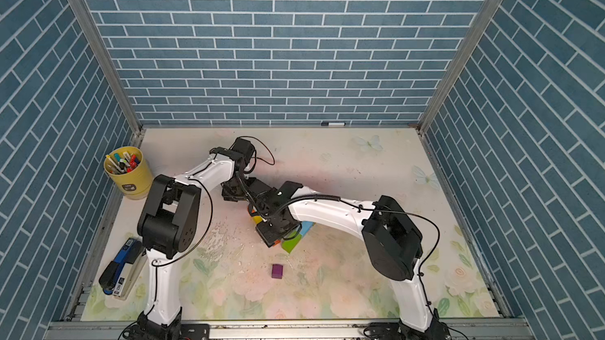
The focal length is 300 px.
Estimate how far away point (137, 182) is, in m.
0.93
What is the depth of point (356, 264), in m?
0.88
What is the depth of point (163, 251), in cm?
56.8
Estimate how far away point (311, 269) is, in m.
0.87
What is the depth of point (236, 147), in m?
0.84
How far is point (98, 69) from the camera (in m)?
1.01
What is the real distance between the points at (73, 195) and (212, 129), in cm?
54.8
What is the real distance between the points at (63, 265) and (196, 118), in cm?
67.4
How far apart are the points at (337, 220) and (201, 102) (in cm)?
80.2
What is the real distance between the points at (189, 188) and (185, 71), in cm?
63.4
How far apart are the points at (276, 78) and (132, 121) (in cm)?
61.9
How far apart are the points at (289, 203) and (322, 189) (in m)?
0.45
